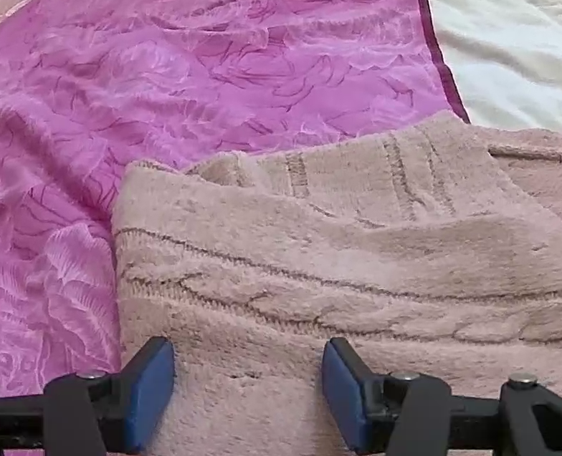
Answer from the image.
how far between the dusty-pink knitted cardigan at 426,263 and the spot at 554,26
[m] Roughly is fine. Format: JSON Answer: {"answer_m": 0.34}
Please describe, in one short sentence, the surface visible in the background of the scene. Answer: The surface is covered with a shiny, textured purple-pink fabric, with a pale fabric area at the upper right.
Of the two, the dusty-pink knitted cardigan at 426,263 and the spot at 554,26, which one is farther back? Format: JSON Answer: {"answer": "spot at 554,26"}
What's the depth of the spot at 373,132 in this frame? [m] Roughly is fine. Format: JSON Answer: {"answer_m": 0.29}
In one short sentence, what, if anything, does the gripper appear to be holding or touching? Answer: The gripper's open fingers are positioned over a beige-pink knitted item, and they do not clearly appear to be gripping it.
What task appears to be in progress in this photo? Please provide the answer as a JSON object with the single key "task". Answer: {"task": "handling or folding a knitted garment"}
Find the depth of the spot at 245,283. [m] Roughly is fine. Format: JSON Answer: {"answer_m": 0.18}
